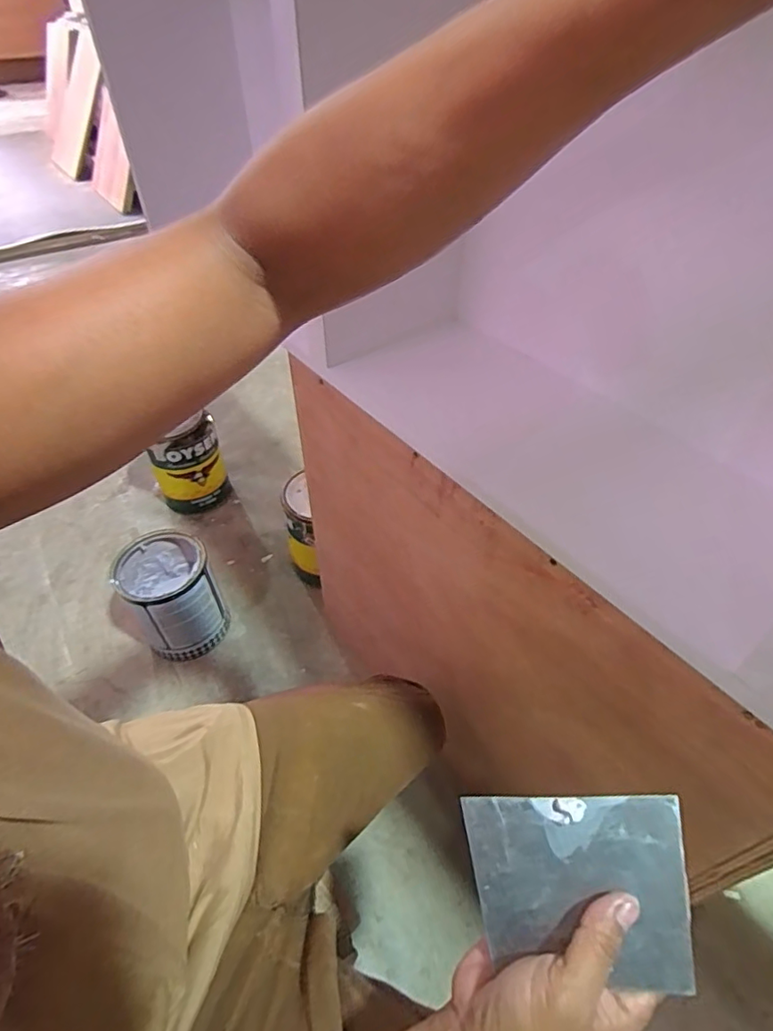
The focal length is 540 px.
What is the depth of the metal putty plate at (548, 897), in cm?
30.6
